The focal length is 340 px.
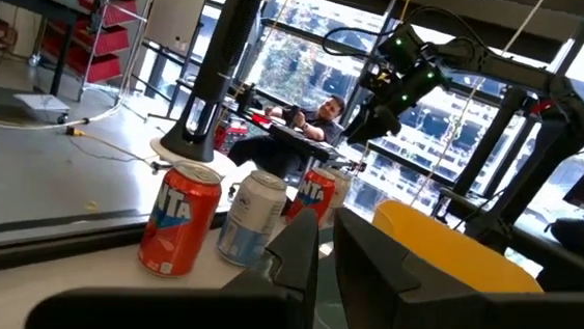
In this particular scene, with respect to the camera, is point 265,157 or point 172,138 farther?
point 265,157

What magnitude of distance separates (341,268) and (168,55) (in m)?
4.668

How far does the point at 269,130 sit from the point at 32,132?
6.597 feet

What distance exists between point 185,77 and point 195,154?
2.997 meters

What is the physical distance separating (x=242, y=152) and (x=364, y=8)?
194.0cm

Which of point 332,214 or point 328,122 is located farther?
point 328,122

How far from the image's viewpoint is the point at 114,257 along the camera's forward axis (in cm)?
37.3

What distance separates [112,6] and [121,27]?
0.935ft

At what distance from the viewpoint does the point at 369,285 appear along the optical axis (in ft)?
0.228

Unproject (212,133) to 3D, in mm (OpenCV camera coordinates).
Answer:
(-381, -148, 1593)

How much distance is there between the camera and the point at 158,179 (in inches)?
114.05

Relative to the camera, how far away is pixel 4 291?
0.280 m

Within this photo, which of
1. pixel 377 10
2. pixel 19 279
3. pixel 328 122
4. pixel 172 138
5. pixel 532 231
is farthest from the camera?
pixel 377 10

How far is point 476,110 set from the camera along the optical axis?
10.098 feet

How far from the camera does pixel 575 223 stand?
3.207 ft

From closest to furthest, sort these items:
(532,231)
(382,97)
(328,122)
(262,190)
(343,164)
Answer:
(262,190), (382,97), (532,231), (343,164), (328,122)

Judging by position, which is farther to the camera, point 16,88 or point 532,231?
point 16,88

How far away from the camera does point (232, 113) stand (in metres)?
2.865

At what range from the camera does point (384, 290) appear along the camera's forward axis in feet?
0.201

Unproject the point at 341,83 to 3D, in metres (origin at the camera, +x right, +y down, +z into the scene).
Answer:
(0.528, -0.861, 3.586)

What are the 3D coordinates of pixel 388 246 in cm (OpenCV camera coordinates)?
(2.2, 1.9, 7.7)

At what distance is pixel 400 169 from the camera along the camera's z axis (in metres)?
3.309

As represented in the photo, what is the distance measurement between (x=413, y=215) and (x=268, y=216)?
37.1 cm
